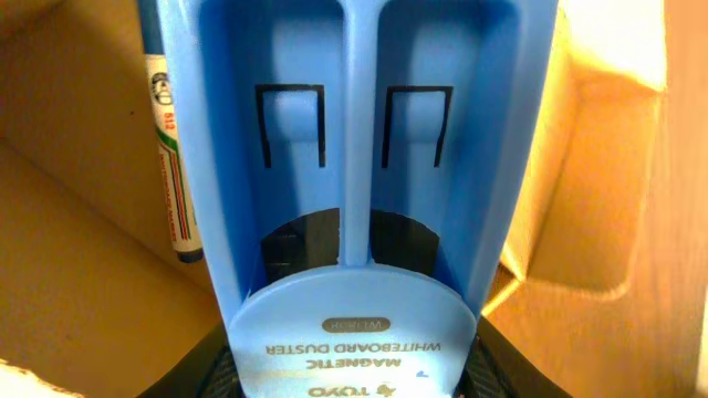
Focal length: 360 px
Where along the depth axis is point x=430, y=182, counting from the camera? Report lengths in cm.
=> 7.0 cm from the camera.
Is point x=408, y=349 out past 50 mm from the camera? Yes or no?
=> Yes
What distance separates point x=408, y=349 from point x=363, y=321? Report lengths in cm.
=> They're about 1.1 cm apart.
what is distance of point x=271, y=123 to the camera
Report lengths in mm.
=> That's 63 mm.
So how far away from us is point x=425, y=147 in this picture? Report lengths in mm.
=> About 66 mm from the camera.
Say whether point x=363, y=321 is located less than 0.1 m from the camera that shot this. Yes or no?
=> Yes
